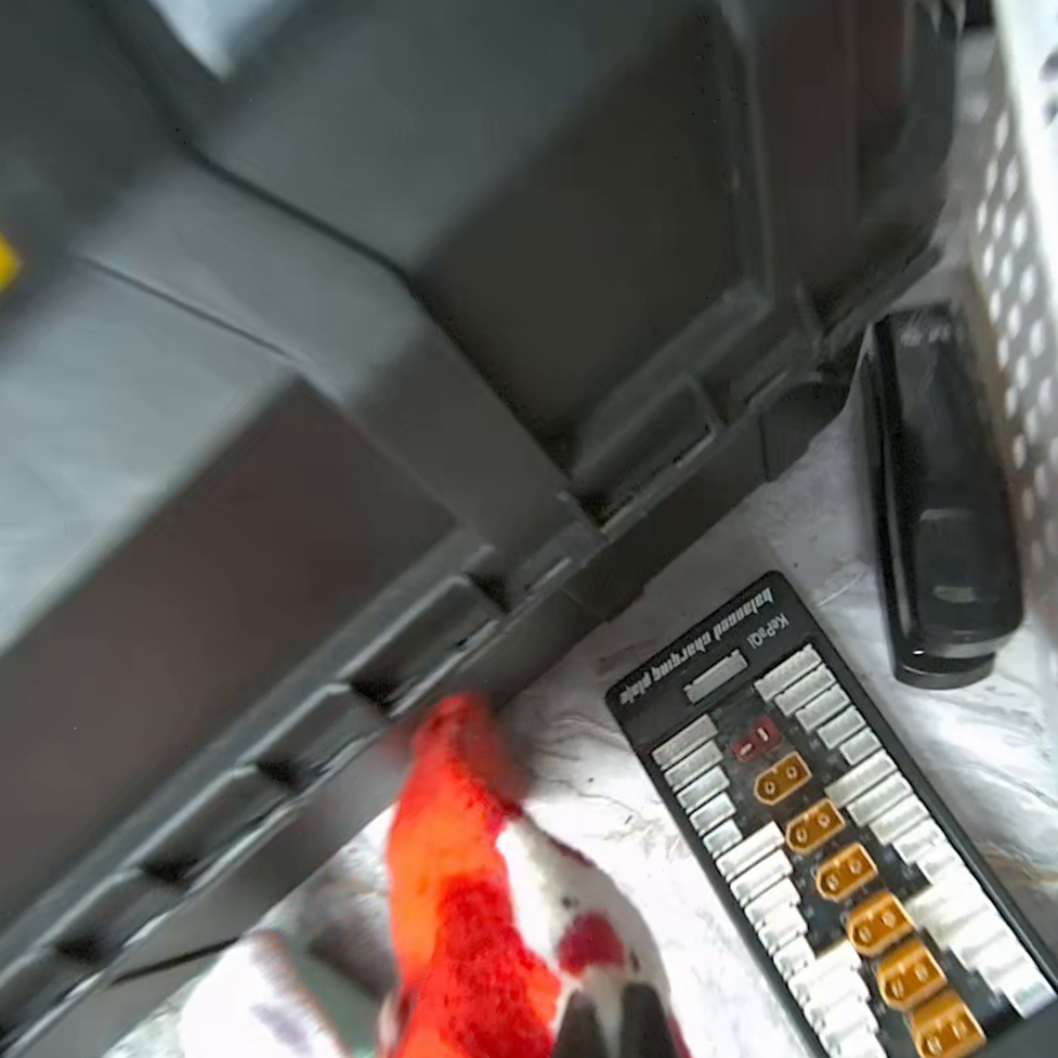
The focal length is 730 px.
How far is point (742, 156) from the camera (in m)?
0.113
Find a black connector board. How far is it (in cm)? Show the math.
Position in the image: (937, 1006)
Edge pixels: (747, 932), (940, 803)
Apparent size = √((940 - 747)² + (932 - 803)²) = 232 px
Real size ≈ 6.4 cm
Distance from the camera = focal length · real size / apparent size = 730 · 6.4 / 232 = 20.1 cm
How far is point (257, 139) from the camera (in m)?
0.092
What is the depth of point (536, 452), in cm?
12.7
